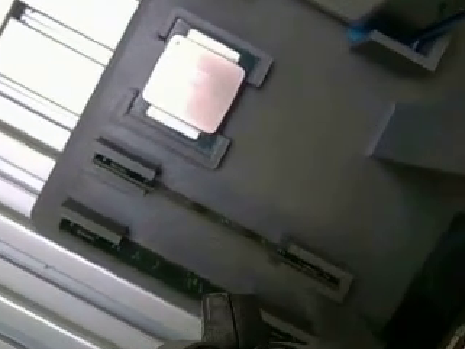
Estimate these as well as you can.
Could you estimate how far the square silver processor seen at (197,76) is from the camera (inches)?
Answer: 11.2 inches
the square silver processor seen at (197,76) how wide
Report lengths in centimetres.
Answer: 4.3 centimetres
